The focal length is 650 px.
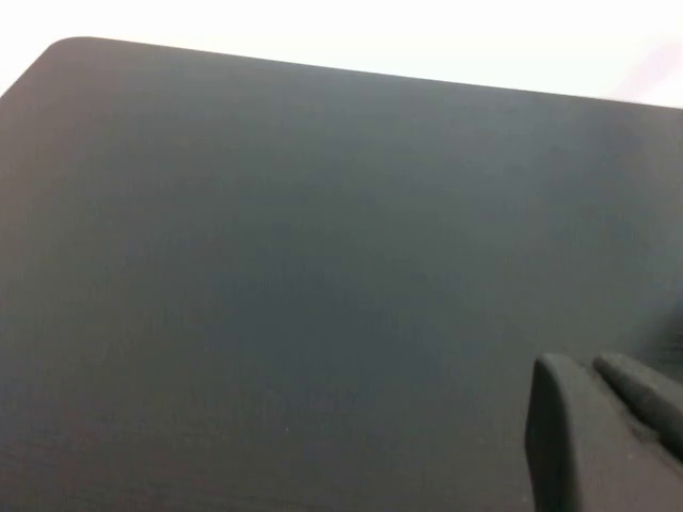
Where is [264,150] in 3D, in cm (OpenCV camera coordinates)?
(-6.0, -8.3, 48.5)

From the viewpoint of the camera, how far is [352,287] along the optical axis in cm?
37.4

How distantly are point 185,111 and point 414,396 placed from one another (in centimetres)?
32.6

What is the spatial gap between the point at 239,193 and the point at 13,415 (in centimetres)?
19.9

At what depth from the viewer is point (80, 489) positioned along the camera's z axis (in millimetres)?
277

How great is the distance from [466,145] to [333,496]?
0.308 meters

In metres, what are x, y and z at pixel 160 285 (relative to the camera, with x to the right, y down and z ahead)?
(-0.105, 0.013, 0.371)

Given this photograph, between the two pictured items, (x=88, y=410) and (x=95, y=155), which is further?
(x=95, y=155)

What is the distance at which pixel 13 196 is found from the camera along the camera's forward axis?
0.434 m

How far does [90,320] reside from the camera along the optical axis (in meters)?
0.349

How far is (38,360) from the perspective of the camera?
1.077ft

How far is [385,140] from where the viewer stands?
502 millimetres

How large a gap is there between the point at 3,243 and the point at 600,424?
391mm

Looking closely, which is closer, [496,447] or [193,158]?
[496,447]

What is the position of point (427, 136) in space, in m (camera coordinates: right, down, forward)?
(0.065, -0.099, 0.510)

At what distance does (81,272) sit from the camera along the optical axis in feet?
1.238

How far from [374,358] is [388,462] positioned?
2.34 inches

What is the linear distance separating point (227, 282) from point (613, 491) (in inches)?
12.41

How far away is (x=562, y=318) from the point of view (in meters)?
0.361

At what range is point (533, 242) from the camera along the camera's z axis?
411mm

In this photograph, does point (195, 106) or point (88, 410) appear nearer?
point (88, 410)
